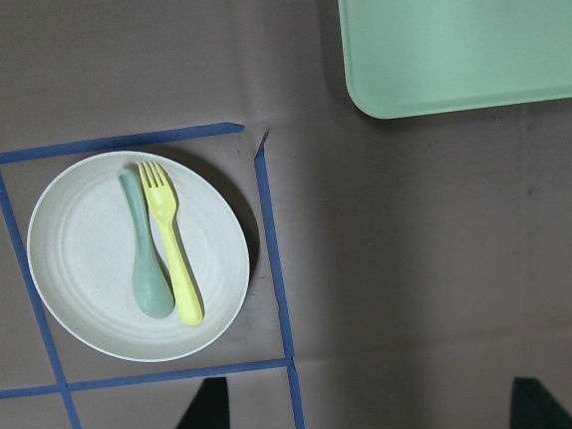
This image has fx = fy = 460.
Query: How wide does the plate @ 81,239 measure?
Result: 7.8 inches
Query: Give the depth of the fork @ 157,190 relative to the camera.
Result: 15.8 inches
